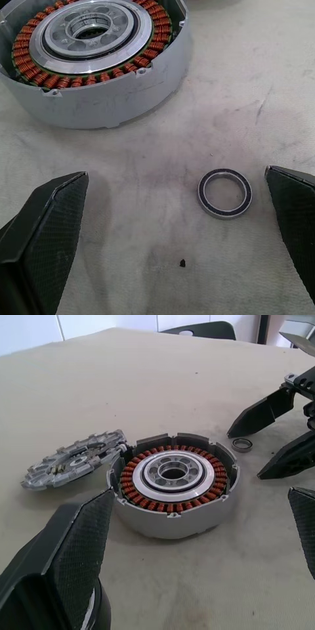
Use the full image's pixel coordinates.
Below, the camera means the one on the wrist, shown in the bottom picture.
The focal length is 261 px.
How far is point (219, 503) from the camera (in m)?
0.158
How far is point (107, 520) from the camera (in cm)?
9.7
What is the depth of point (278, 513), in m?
0.182
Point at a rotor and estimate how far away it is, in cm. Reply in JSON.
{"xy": [75, 458], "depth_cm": 22.6}
